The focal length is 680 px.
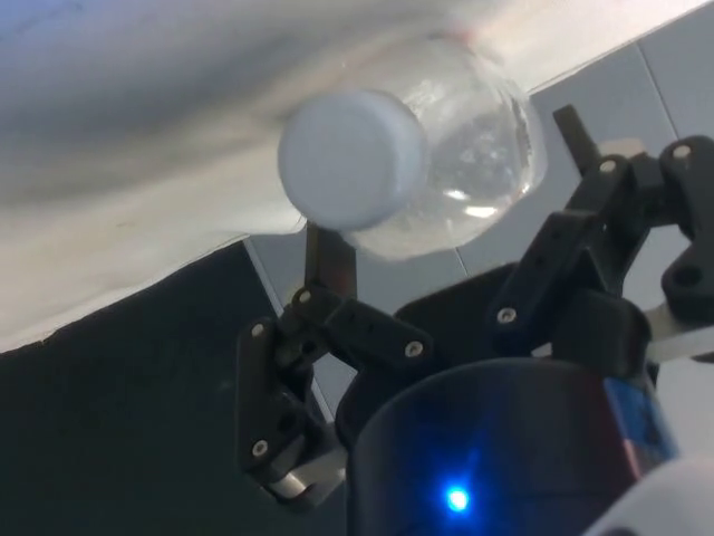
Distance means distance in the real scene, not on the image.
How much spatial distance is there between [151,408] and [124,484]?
11.8 centimetres

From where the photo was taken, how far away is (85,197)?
217mm

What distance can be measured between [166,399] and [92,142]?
0.936 meters

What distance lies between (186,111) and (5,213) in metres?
0.065

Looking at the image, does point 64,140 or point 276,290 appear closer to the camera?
point 64,140

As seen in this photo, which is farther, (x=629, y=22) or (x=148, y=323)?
(x=148, y=323)

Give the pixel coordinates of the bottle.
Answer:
(480, 158)

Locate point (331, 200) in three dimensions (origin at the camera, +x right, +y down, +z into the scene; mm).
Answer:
(-6, -18, 153)

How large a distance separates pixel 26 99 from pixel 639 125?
3.577ft

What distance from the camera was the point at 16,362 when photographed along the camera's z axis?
85.4 cm

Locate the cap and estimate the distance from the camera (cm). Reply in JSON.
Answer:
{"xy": [353, 158], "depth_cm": 14.9}

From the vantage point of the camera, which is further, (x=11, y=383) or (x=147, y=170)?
(x=11, y=383)

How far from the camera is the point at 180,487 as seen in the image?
3.323 ft

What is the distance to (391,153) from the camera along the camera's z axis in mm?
146

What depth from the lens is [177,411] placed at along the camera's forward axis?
1056mm

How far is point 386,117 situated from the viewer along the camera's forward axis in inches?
5.74

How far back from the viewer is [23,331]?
609 millimetres

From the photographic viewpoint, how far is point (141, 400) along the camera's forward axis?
1.000m

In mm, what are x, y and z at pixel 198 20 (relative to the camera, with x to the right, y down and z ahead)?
(-28, -46, 120)
